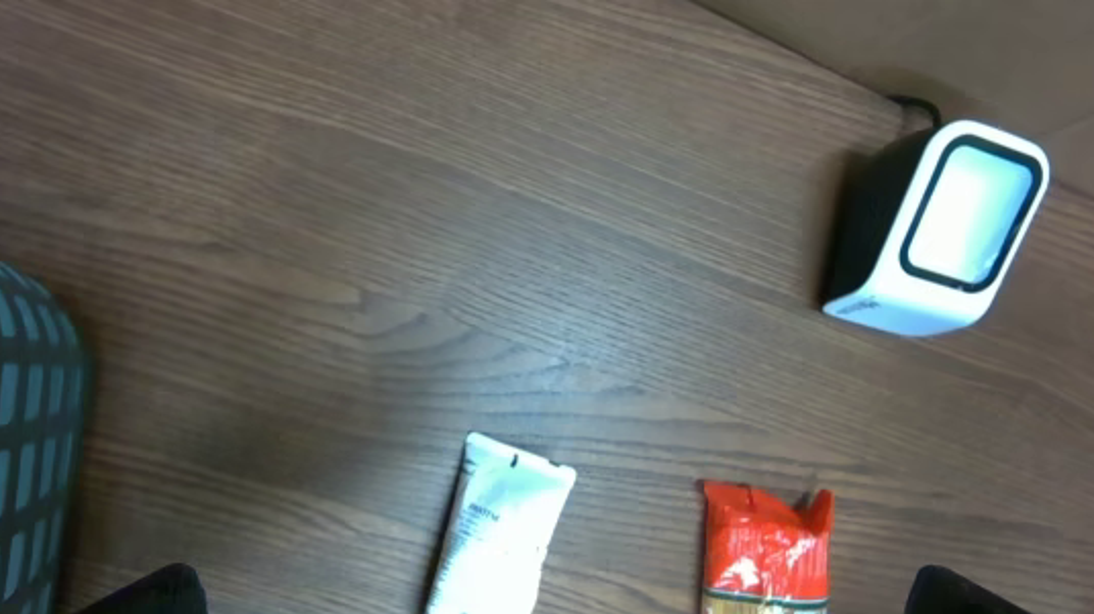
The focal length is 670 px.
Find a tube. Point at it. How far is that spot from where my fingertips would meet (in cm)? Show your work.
Where the fingertips would meet: at (538, 604), depth ≈ 9.5 cm
Tube: at (515, 486), depth ≈ 39.3 cm
Ahead = object depth - fingertip depth = 39.3 - 9.5 = 29.8 cm
Right of the fingertips ≈ -1.7 cm
Down from the fingertips ≈ 3.5 cm
Straight-line distance = √(ahead² + right² + down²) = √(29.8² + (-1.7)² + 3.5²) = 30.1 cm
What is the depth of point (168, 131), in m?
0.36
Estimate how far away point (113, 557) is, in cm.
35.8
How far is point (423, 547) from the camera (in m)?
0.40
